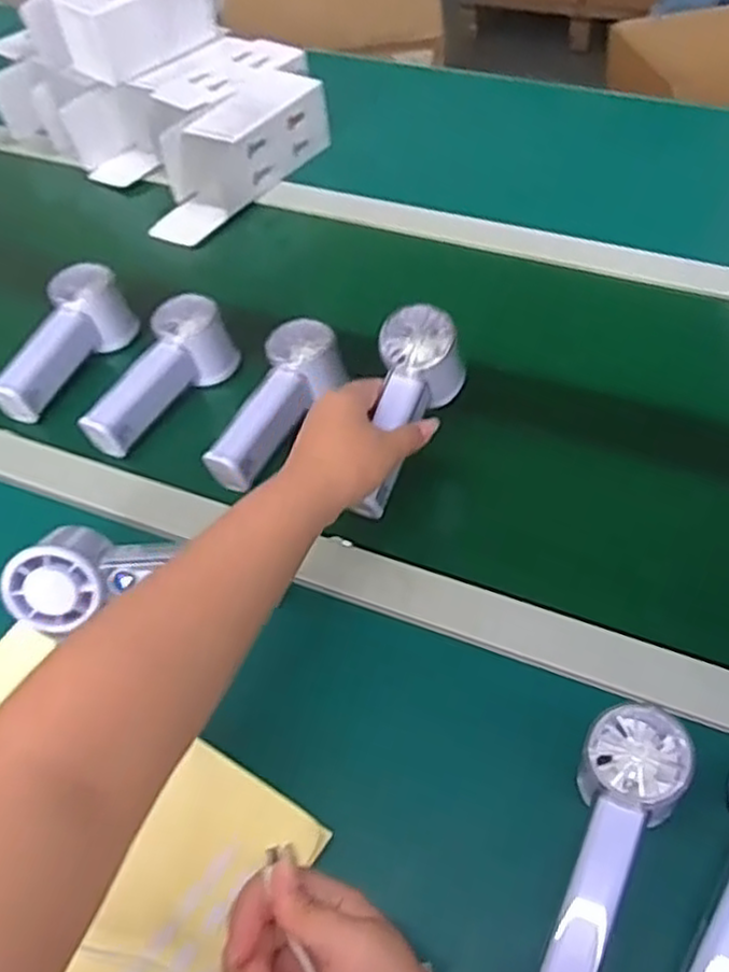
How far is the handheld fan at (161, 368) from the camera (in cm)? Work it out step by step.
Edge pixels: (79, 428), (223, 320)
Actual span ≈ 15.3 cm
Apparent span = √((223 - 79)² + (428 - 320)²) = 180 px
Focal length ≈ 730 px
Distance = focal length · actual span / apparent span = 730 · 15.3 / 180 = 62.0 cm
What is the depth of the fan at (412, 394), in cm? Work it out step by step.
Edge pixels: (412, 304), (380, 517)
Actual span ≈ 16.0 cm
Apparent span = √((412 - 380)² + (517 - 304)²) = 215 px
Distance = focal length · actual span / apparent span = 730 · 16.0 / 215 = 54.3 cm
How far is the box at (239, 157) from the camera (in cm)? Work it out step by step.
Edge pixels: (149, 232), (325, 99)
Actual span ≈ 25.2 cm
Apparent span = √((325 - 149)² + (232 - 99)²) = 221 px
Distance = focal length · actual span / apparent span = 730 · 25.2 / 221 = 83.2 cm
